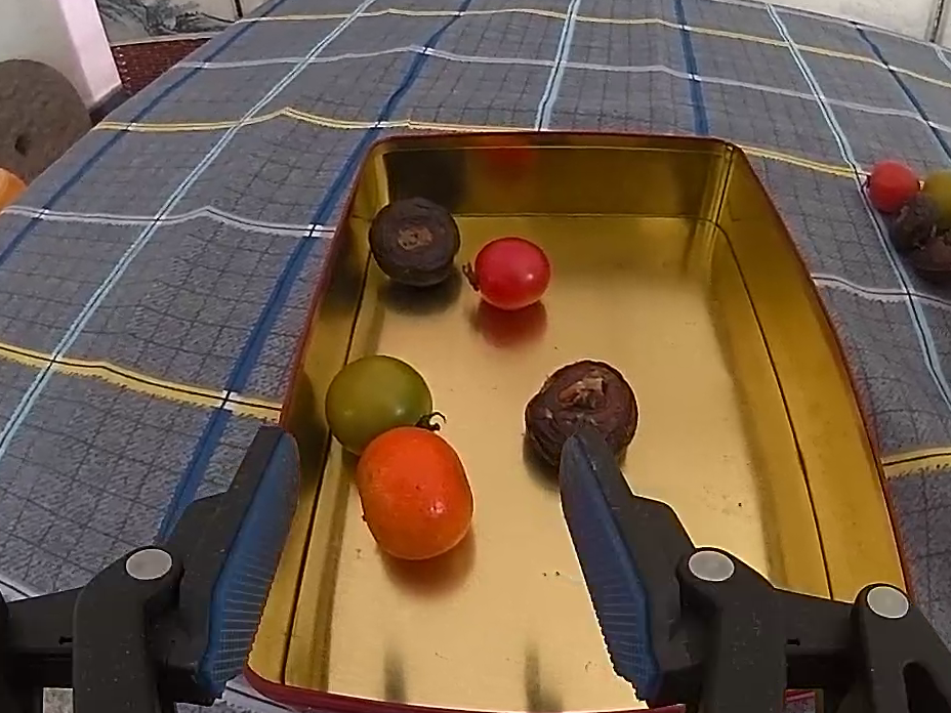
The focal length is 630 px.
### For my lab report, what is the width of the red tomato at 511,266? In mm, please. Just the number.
31

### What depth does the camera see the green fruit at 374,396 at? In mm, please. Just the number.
202

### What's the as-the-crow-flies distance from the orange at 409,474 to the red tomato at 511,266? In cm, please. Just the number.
10.7

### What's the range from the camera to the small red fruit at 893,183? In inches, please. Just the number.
11.1

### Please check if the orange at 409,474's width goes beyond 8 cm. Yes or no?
No

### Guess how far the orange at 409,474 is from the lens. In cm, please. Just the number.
17.3

